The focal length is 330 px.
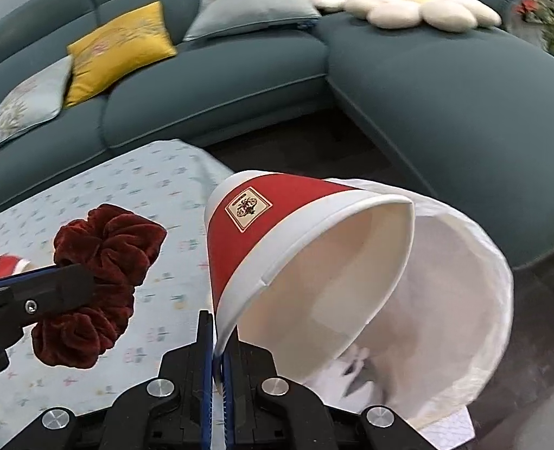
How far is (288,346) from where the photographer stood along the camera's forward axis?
0.154 metres

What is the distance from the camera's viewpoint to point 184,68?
2.925 feet

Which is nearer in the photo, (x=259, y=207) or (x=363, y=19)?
(x=259, y=207)

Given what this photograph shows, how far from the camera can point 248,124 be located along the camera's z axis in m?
1.003

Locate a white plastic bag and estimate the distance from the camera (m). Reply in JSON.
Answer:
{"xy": [466, 308], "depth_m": 0.281}

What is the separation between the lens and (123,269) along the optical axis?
0.455 feet

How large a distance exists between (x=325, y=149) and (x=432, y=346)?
90.8cm

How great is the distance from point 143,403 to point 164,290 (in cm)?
27.0

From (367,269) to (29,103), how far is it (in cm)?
122.9

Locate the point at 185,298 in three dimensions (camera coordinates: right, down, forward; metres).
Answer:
(-0.088, 0.072, 0.314)

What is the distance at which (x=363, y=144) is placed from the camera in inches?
45.02

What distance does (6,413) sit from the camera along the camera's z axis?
232 millimetres

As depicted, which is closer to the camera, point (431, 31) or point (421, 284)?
point (421, 284)

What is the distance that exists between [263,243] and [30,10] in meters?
1.709

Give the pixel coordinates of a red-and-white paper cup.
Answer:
(303, 254)

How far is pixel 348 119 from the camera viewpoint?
1248 millimetres

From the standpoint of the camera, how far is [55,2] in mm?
1011

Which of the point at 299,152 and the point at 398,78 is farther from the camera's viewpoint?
the point at 299,152

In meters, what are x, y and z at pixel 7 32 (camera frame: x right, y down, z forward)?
(-1.190, -0.938, 0.992)
